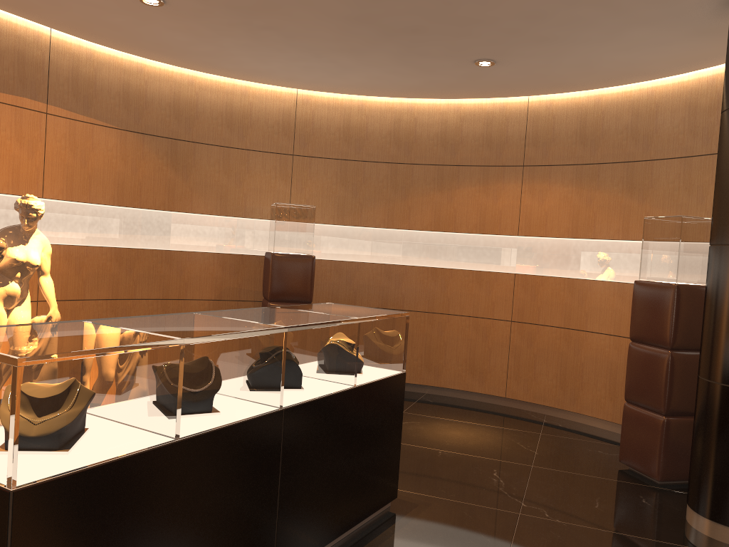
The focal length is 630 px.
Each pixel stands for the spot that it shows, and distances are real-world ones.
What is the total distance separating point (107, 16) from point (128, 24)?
0.63 ft

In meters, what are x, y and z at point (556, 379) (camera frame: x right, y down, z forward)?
(1.97, 1.09, 6.50)

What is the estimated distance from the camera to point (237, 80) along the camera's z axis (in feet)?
22.4

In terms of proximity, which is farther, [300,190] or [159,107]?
[300,190]

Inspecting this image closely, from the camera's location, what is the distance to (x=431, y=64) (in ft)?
18.8

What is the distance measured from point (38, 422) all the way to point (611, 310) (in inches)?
213

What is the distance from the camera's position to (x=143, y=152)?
6.33 meters

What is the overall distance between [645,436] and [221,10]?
453 cm

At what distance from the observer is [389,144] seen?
718cm

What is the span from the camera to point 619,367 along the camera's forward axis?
603 cm

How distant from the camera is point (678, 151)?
5622 millimetres

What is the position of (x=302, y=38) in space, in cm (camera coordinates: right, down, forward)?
(-51, -196, 527)

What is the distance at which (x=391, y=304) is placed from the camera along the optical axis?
723cm

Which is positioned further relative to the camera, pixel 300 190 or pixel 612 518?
pixel 300 190

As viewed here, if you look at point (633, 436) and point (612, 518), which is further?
point (633, 436)

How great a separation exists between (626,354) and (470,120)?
2.96 meters

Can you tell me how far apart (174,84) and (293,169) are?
5.01ft

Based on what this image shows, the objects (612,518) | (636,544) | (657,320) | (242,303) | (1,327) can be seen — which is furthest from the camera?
(242,303)

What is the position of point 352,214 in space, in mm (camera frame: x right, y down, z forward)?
(-134, -672, 7222)

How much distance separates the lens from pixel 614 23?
4.48 m

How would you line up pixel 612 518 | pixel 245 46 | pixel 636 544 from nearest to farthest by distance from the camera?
pixel 636 544 → pixel 612 518 → pixel 245 46

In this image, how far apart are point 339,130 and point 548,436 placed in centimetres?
393

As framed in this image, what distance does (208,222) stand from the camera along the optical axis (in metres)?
6.80
